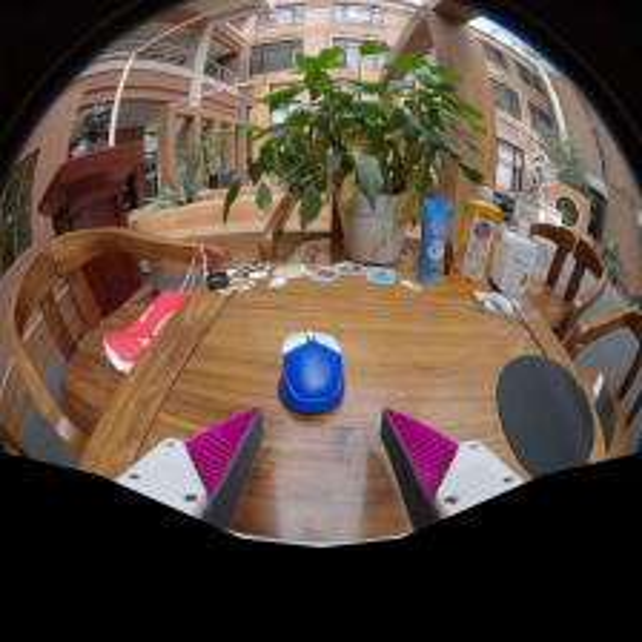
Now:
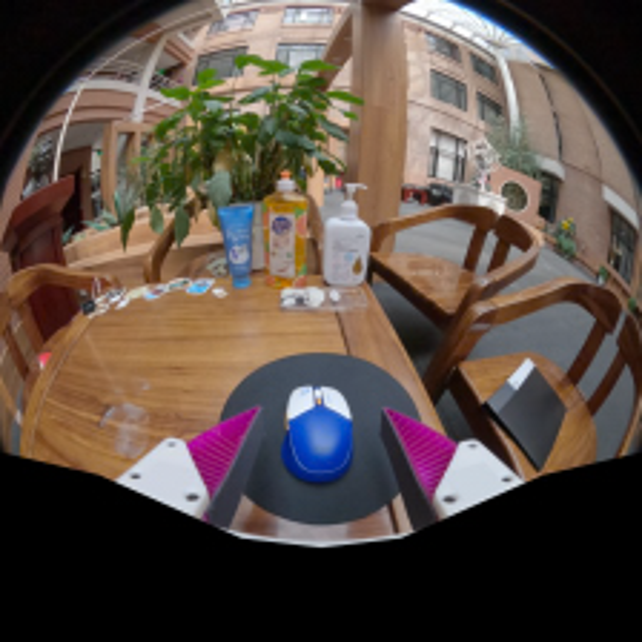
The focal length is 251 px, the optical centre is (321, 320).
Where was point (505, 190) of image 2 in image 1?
[560, 204]
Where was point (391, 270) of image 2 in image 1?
hidden
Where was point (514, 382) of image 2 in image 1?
[596, 391]
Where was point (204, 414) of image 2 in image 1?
[485, 416]
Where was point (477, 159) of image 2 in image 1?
[536, 171]
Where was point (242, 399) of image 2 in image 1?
[507, 397]
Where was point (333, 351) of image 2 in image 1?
[537, 354]
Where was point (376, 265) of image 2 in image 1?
hidden
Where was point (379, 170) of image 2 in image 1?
hidden
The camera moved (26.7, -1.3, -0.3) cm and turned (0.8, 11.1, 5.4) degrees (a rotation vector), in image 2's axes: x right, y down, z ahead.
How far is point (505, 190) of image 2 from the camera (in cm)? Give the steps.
In image 1: (560, 204)
Lens distortion: too large to triangulate
Depth ≈ 553.2 cm
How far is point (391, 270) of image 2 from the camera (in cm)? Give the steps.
In image 1: hidden, so can't triangulate
Depth ≈ 99.7 cm
